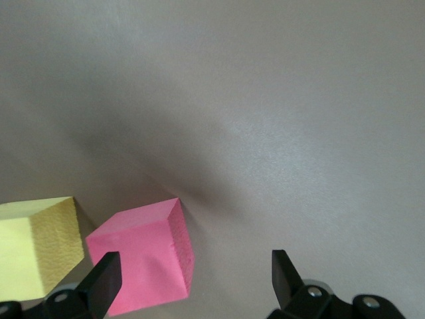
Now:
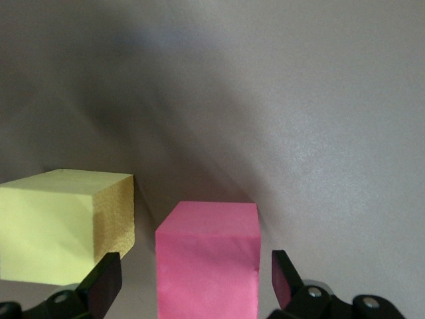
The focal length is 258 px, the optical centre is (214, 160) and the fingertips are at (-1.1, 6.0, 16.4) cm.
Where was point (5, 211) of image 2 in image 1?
out of view
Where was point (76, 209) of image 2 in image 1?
[13, 231]
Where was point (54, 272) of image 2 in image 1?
[4, 290]
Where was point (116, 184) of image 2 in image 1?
[54, 206]
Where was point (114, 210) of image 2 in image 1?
[55, 228]
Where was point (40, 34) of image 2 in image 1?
out of view
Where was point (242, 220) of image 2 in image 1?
[159, 211]
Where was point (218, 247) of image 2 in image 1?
[138, 236]
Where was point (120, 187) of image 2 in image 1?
[59, 208]
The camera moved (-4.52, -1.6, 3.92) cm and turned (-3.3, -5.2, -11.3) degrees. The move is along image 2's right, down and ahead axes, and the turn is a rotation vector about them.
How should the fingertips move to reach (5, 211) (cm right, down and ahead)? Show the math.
In image 1: out of view, so can't triangulate
Estimated depth ≈ 14.6 cm
Right of the camera ≈ -12.0 cm
Down from the camera ≈ 2.9 cm
Offset = (right, down, depth) − fingertips = (-12.0, 2.9, 14.6) − (-1.1, 6.0, 16.4) = (-10.9, -3.1, -1.8) cm
Between the fingers? no
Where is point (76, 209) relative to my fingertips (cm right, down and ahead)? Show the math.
In image 1: (13, 231)
Lens distortion: small
With the camera's turn undone = (13, 231) rotated by (3.3, 5.2, 11.3) degrees = (42, 176)
Disparity in x = 42 − 76 = -34 px
Pixels from centre = 42 − 214 = -172 px
Depth = (focal length × move right − pixels from centre × move ahead) / disparity = (258 × (-4.52) − (-172) × 3.92) / (-34) = (-1166.16 − (-674.24)) / (-34) = -491.92 / (-34) = 14.5 cm
Right of the camera = (x − centre x) × depth / focal length = (76 − 214) × 14.5 / 258 = -7.8 cm
Down from the camera = (y − centre y) × depth / focal length = (209 − 160) × 14.5 / 258 = 2.8 cm
Offset = (right, down, depth) − fingertips = (-7.8, 2.8, 14.5) − (-1.1, 6.0, 16.4) = (-6.7, -3.2, -1.9) cm
Between the fingers? no
